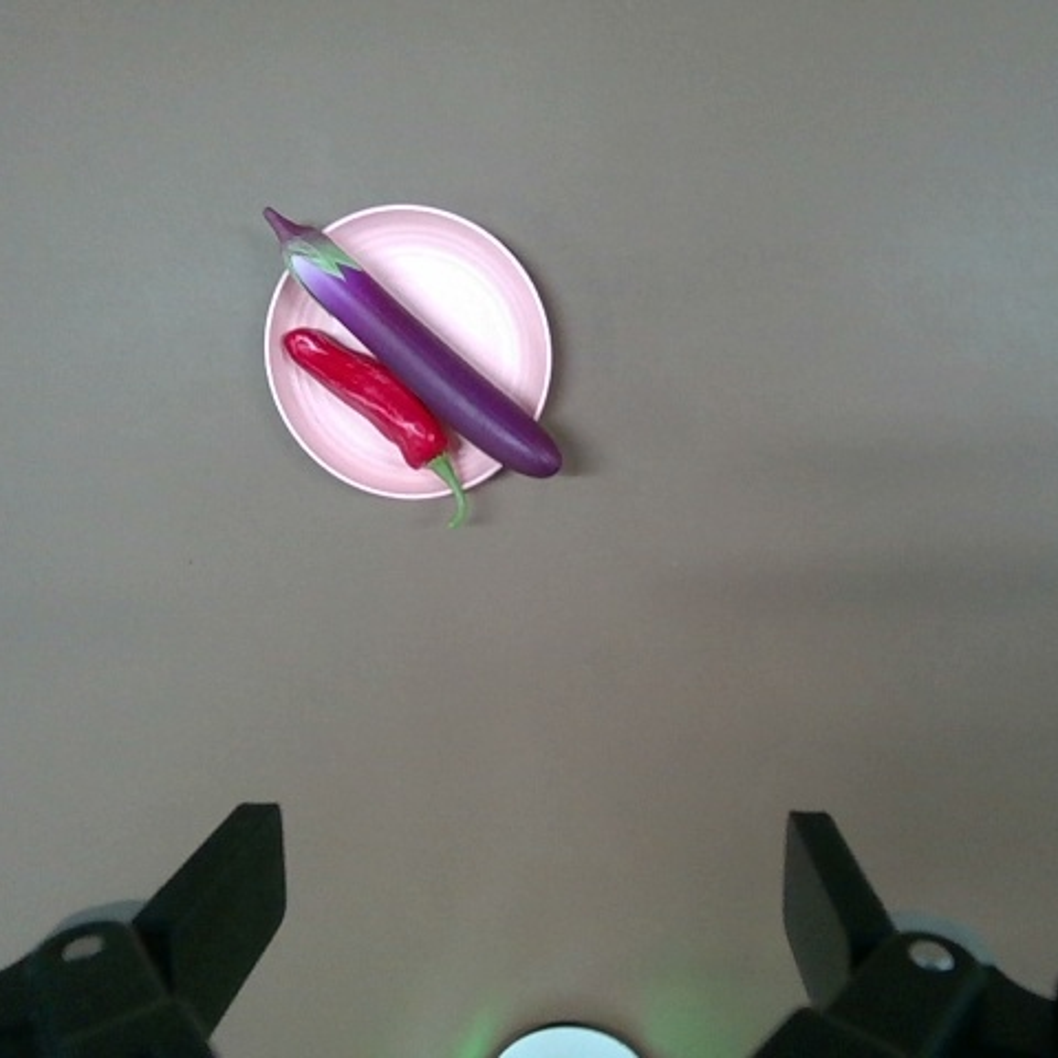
Question: What's the z-distance of the chili pepper from the camera? Answer in a sentence.
Answer: It's roughly 57.9 centimeters from the lens.

Question: Looking at the eggplant, how wide is it? Tell me briefly.
Answer: Around 3.8 centimeters, I'd say.

Question: How long is the eggplant in actual size? Tell me briefly.
Answer: around 23.7 centimeters

Question: What is the distance between the camera and the pink plate? Tell me briefly.
Answer: Somewhere near 59.4 centimeters.

